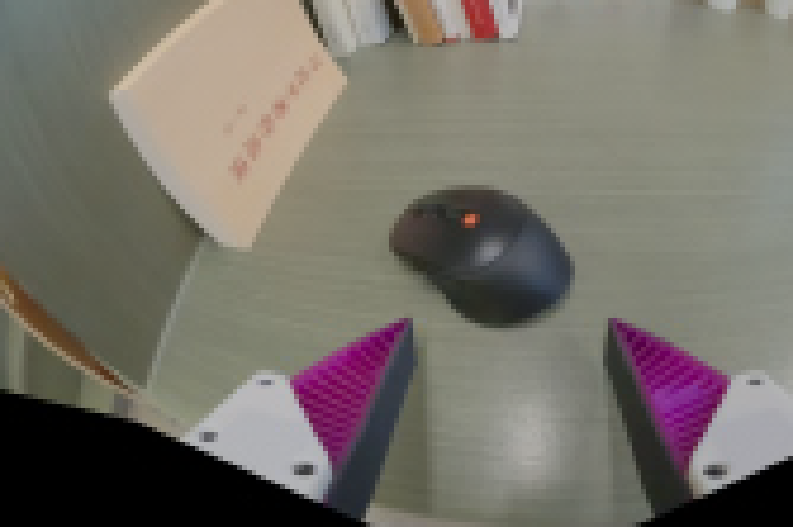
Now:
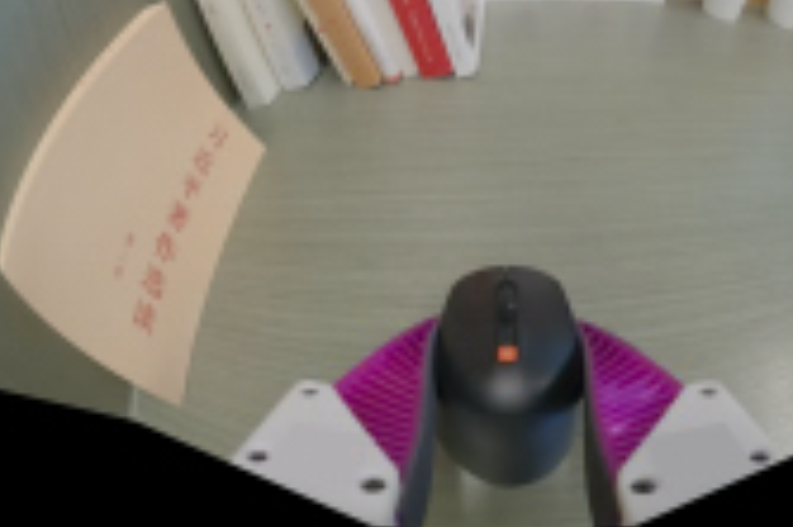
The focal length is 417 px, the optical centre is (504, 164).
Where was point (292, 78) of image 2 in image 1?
[370, 36]
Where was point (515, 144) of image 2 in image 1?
[541, 80]
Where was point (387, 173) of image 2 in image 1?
[444, 95]
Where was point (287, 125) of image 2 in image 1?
[364, 69]
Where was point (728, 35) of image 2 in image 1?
[728, 24]
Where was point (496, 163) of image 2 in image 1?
[526, 90]
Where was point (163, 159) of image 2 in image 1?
[274, 65]
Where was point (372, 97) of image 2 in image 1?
[434, 52]
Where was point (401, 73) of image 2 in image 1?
[458, 34]
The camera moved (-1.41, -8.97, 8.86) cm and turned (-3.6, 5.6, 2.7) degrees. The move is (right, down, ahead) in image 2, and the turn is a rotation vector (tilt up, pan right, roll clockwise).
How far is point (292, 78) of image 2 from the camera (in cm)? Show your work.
In image 1: (370, 36)
Lens distortion: too large to triangulate
Estimated depth ≈ 33.7 cm
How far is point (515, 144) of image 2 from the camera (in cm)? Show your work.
In image 1: (541, 80)
Lens distortion: small
Corrected for the turn = (541, 80) rotated by (3.6, -5.6, -2.7) degrees = (496, 52)
Parallax in y = 52 - 144 = -92 px
Pixels from centre = 52 - 164 = -112 px
Depth = (focal length × move down - pixels from centre × move ahead) / parallax = (417 × (-8.97) - (-112) × 8.86) / (-92) = (-3740.49 - (-992.32)) / (-92) = -2748.17 / (-92) = 29.9 cm
